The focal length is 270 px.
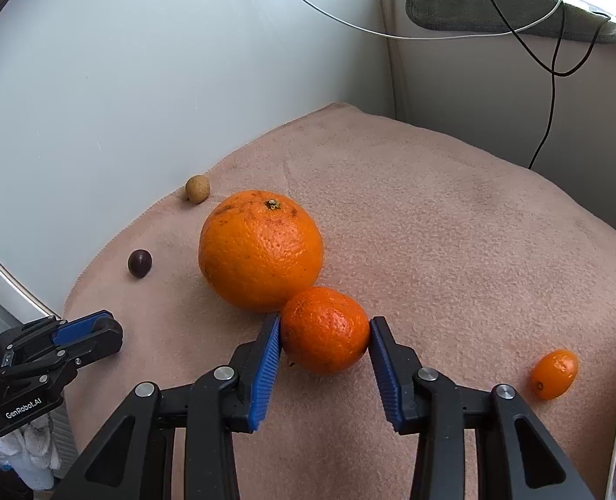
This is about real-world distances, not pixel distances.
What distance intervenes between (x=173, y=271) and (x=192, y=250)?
2.5cm

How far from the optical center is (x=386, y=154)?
0.24m

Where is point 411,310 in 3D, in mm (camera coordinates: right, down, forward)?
(57, 33, 138)

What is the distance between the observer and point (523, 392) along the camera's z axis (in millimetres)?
88

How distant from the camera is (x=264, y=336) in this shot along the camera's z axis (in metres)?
0.10

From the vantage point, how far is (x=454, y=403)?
0.193 ft

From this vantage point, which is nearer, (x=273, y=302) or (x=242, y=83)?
(x=273, y=302)

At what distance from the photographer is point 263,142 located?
308 millimetres

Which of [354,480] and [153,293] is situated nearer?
[354,480]

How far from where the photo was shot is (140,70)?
0.18 meters

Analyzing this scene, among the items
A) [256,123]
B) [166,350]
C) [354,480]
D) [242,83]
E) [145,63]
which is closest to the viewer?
[354,480]

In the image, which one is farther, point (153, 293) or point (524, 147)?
point (524, 147)

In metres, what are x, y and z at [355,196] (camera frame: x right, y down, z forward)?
(0.037, -0.042, 0.209)

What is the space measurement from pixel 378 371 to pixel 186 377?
118 mm

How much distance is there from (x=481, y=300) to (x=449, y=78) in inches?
13.85

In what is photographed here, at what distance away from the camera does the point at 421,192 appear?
194mm

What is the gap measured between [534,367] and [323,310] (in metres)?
0.12

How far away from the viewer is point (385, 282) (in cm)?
15.4

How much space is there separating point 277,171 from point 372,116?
14.7 centimetres

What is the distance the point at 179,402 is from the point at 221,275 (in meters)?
0.07

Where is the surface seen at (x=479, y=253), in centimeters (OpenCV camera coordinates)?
(10.8, 0.2, 14.6)

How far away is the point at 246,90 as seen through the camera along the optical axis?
0.27m

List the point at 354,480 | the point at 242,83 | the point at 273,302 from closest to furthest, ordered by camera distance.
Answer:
the point at 354,480 → the point at 273,302 → the point at 242,83
